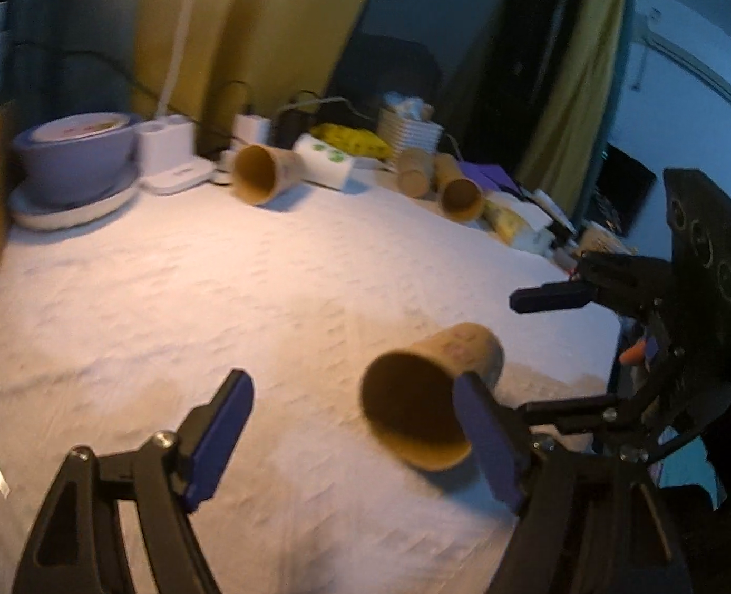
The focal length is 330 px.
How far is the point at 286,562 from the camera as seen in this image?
0.109 metres

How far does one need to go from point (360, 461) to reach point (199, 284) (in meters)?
0.175

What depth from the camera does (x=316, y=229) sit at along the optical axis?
35.1 cm

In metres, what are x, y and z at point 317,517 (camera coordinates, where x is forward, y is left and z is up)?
(0.132, 0.023, -0.110)

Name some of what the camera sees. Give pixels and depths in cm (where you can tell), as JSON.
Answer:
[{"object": "bowl", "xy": [74, 158]}, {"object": "white-clothed worktop", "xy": [195, 290], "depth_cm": 22.2}]

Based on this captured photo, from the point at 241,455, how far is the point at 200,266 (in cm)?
16.4

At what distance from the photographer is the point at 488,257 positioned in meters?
0.433

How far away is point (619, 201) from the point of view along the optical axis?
4.549ft

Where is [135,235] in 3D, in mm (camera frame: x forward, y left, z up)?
(244, 216, 58)

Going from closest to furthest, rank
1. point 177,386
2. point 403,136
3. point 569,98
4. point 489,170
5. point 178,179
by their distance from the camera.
1. point 177,386
2. point 178,179
3. point 403,136
4. point 489,170
5. point 569,98

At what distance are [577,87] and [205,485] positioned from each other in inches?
56.02

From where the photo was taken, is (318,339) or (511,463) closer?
(511,463)

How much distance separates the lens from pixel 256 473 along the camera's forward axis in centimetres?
14.0

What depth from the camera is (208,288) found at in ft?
0.750

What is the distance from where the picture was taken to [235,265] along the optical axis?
0.854 ft

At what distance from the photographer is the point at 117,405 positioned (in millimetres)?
133

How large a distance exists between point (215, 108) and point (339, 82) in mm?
281

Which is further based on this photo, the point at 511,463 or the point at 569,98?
the point at 569,98
